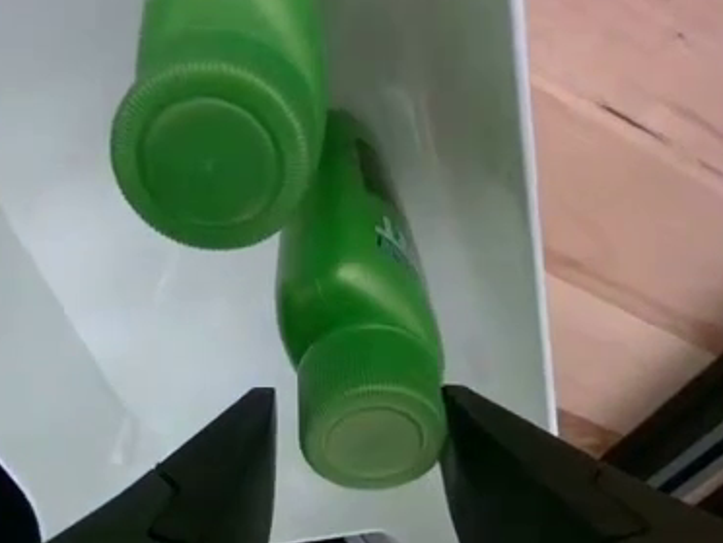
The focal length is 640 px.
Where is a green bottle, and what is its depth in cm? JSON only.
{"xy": [352, 318], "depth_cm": 9.7}
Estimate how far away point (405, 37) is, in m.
0.15
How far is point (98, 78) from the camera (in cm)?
16.1
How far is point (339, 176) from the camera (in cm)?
11.8
